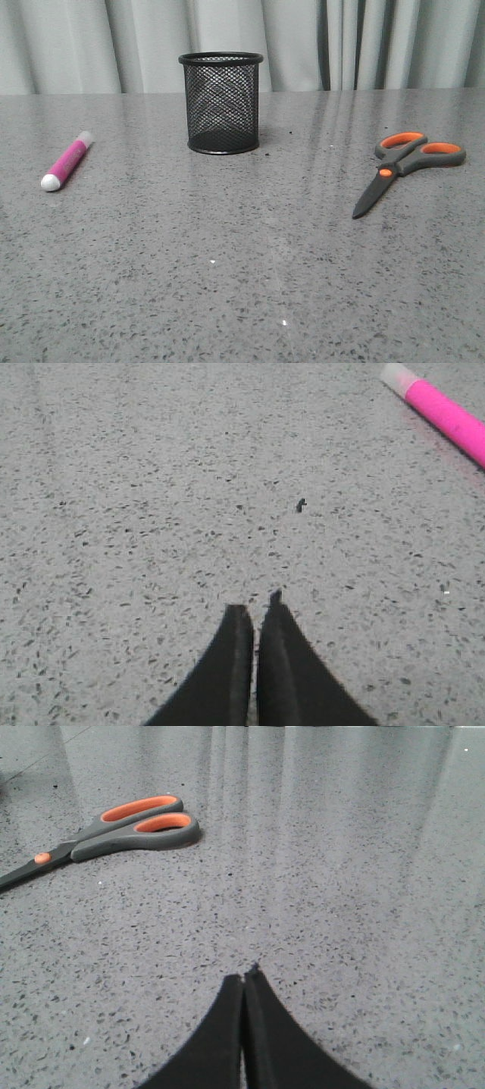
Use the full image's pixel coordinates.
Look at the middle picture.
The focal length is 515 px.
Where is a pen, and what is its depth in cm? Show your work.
Position in the image: (456, 425)
Edges: (445, 435), (465, 410)
Span in pixels = sqrt((465 - 445)^2 + (435 - 410)^2) = 32 px
Physical span ≈ 1.6 cm
Distance from the camera = focal length * physical span / span in pixels = 515 * 1.6 / 32 = 25.8 cm
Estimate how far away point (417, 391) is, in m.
0.306
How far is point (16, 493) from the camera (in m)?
0.242
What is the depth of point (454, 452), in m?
0.270
